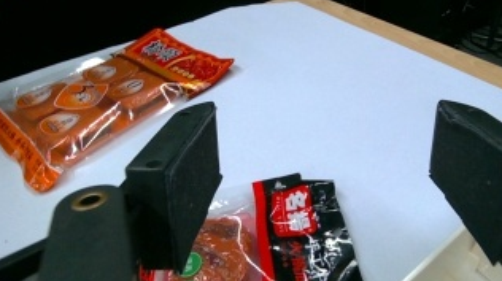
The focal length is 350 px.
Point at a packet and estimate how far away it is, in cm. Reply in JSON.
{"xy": [67, 113], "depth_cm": 37.7}
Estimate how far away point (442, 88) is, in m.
0.402
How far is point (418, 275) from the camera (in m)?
0.185
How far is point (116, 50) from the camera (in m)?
0.540
